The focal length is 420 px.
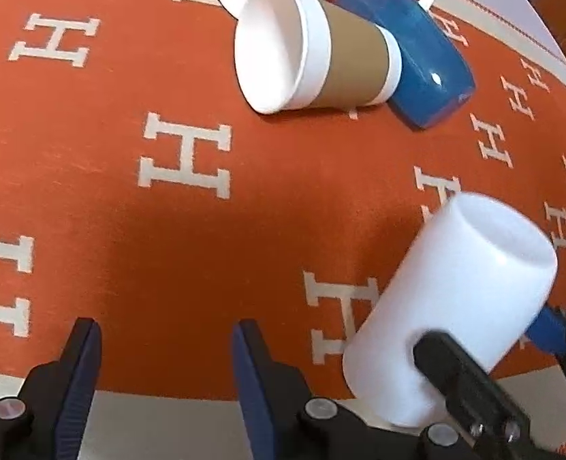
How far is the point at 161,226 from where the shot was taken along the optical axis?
18.9 centimetres

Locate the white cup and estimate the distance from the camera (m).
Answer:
(451, 300), 0.144 m

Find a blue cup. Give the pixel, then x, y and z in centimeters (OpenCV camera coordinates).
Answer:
(416,60), at (9.3, -10.7, 25.1)

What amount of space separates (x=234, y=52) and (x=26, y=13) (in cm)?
14.0

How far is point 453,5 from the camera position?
17.50 inches

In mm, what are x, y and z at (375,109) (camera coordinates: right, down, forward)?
(68, -83, 284)

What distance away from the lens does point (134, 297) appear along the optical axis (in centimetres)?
17.2

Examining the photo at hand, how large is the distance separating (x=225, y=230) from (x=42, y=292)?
0.091m

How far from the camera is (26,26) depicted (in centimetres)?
20.1

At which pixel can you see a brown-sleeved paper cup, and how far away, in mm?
(307, 58), 193 mm

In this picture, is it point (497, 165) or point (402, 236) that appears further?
point (497, 165)

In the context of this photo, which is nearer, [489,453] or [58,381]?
[58,381]

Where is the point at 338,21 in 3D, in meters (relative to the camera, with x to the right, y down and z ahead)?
(0.036, -0.110, 0.206)

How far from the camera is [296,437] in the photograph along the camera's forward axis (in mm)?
77

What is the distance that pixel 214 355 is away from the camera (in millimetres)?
177

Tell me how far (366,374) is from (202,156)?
5.29 inches

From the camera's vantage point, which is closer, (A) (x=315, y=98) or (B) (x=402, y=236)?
(A) (x=315, y=98)

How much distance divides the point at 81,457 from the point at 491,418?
0.510ft

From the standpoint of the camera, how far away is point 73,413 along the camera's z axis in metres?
0.076

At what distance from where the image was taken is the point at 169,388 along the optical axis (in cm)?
16.4
